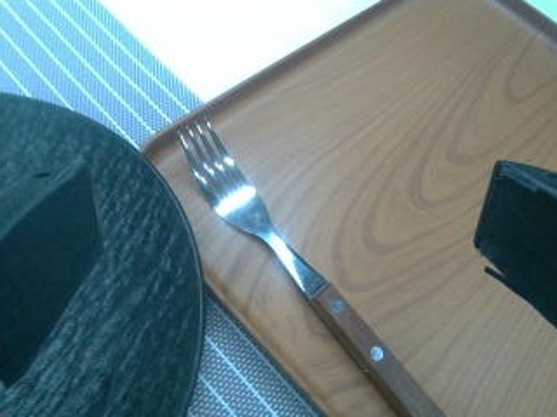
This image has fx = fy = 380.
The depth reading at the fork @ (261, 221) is 19.2 centimeters.
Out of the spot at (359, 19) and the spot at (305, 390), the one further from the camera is the spot at (359, 19).
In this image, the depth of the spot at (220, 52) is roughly 24.9 centimeters.
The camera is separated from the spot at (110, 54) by 23.0 centimeters.
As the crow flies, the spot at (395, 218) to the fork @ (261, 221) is 7.9 centimeters.
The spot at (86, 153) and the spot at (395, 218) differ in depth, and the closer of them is the spot at (86, 153).
